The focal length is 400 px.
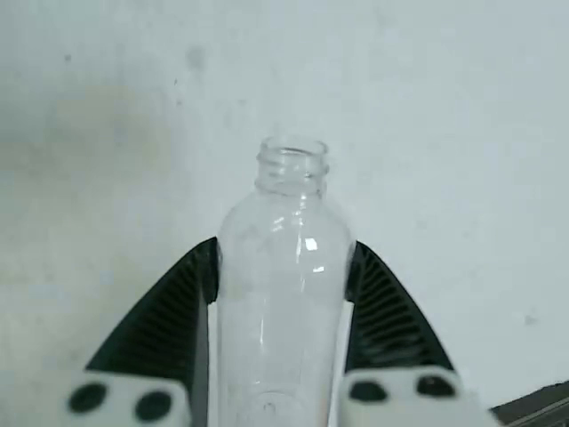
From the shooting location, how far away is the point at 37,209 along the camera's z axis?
7.12 inches

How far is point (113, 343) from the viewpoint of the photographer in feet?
0.286

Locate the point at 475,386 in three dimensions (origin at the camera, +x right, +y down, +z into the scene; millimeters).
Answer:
(129, 122, 283)

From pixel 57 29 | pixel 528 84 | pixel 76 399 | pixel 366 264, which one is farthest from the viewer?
pixel 528 84

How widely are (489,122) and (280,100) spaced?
0.443 feet

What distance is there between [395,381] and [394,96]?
0.596ft

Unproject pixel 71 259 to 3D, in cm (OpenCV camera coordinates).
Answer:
(-10.3, 2.1, 18.9)

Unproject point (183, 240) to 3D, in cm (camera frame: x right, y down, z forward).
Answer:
(-5.5, 1.4, 20.5)

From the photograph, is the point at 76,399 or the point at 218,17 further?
the point at 218,17

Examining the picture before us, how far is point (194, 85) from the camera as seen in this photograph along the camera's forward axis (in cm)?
19.3

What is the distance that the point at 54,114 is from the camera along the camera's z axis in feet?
0.578

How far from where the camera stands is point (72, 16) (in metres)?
0.172

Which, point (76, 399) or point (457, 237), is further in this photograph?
point (457, 237)

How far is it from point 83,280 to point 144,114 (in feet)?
0.277

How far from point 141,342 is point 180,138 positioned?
0.412 feet

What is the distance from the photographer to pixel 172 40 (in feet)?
0.611

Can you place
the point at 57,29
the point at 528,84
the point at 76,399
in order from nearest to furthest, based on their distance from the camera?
the point at 76,399
the point at 57,29
the point at 528,84

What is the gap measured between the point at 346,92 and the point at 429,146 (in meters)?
0.062

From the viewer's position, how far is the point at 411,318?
101 mm

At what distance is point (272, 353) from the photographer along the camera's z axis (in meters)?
0.134

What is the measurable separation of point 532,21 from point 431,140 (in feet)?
0.329

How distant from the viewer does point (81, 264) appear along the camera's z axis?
0.627ft

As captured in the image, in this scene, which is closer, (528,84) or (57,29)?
(57,29)
